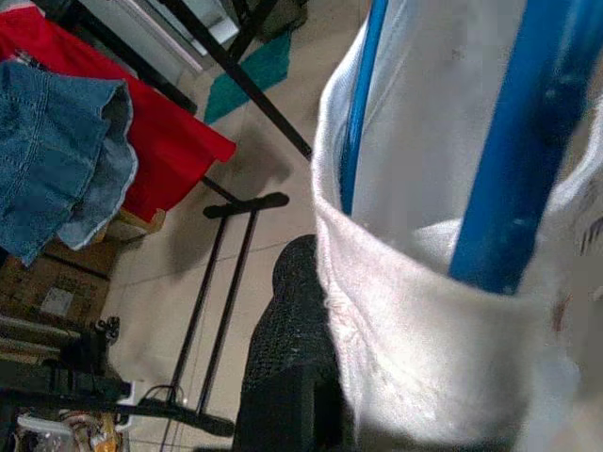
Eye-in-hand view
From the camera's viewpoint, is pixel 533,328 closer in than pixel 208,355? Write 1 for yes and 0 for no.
1
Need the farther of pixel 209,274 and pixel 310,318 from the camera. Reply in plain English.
Pixel 209,274 is further.
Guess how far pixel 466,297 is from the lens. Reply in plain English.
The depth is 6.5 cm.
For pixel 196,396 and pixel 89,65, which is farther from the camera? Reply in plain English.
Pixel 196,396 is the more distant one.
